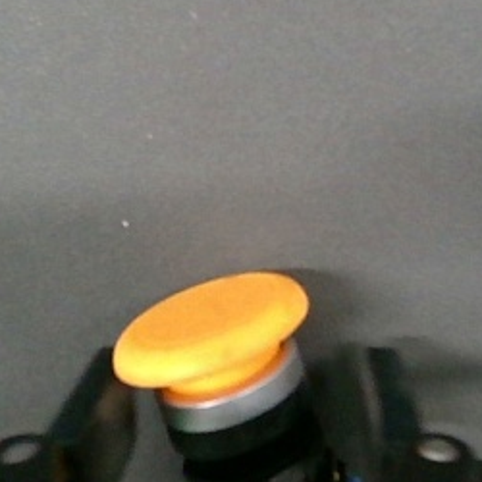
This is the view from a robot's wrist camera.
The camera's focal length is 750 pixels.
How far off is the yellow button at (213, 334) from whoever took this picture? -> About 5.4 in.
